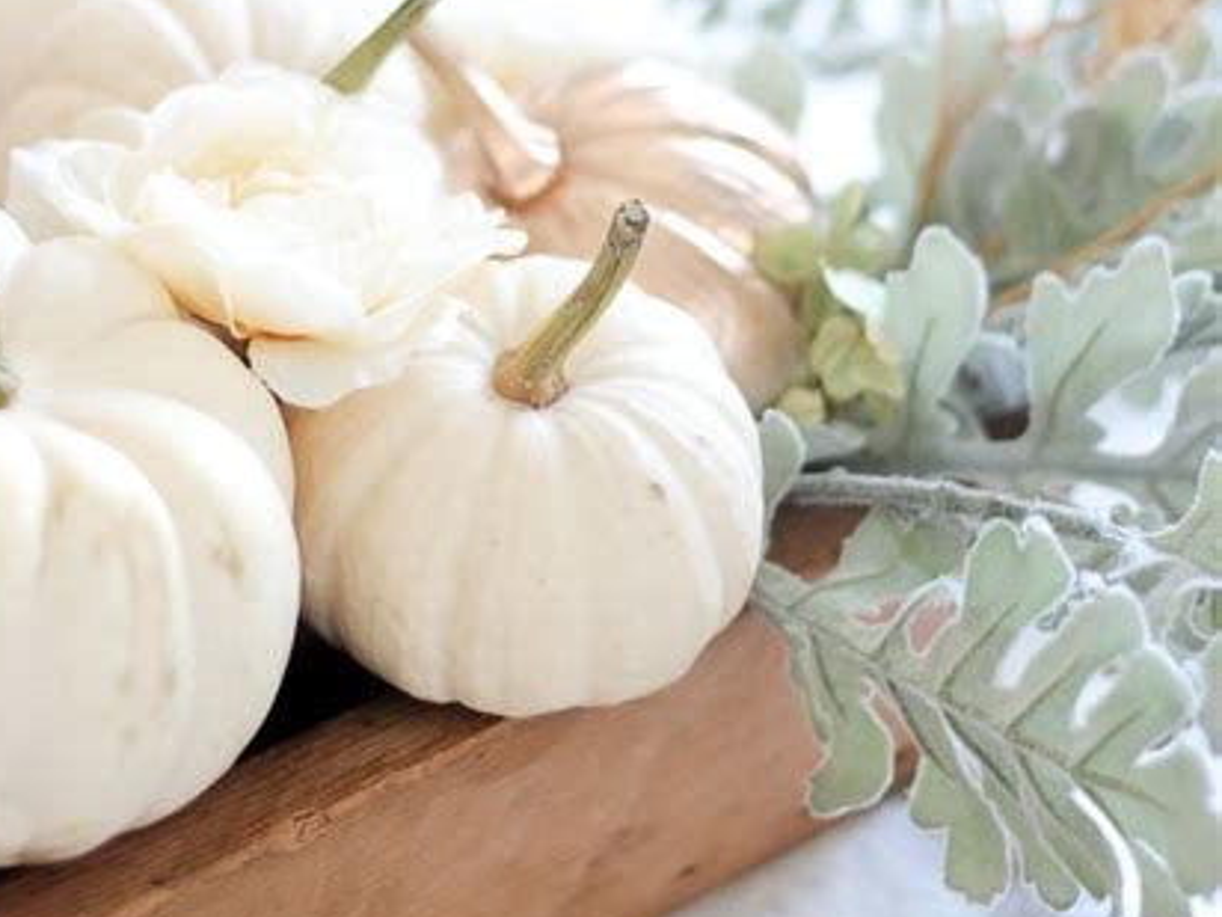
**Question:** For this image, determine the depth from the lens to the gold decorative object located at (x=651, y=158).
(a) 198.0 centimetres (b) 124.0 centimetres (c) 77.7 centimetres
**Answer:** c

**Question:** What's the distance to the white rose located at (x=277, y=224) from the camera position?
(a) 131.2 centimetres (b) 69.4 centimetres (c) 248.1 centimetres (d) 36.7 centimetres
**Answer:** b

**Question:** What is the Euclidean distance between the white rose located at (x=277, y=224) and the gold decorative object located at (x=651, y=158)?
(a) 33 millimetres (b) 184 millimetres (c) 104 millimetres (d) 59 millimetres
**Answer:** c

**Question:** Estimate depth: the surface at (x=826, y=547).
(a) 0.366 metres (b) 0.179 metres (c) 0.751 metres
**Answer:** c

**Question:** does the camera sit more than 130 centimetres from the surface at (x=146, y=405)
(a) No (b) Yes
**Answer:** a

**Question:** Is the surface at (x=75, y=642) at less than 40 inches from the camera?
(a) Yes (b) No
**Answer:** a

